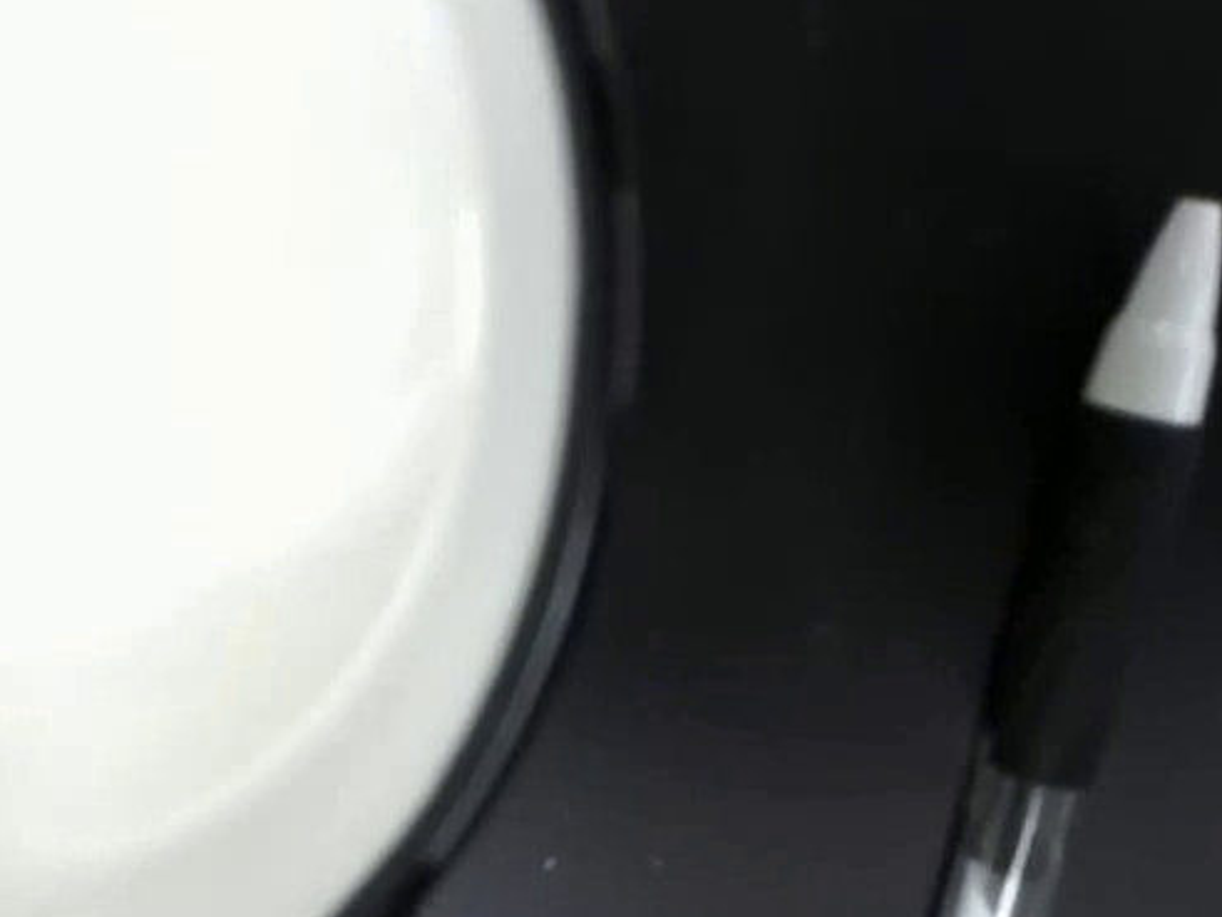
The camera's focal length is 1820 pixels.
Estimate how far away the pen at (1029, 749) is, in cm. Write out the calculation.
Physical span ~ 1.2 cm
Edge pixels: (977, 733), (1096, 770)
Apparent span = sqrt((1096 - 977)**2 + (770 - 733)**2) = 125 px
Distance from the camera = focal length * physical span / apparent span = 1820 * 1.2 / 125 = 17.5 cm
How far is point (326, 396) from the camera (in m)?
0.162
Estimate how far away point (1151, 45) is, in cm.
16.2
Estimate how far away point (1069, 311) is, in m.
0.169
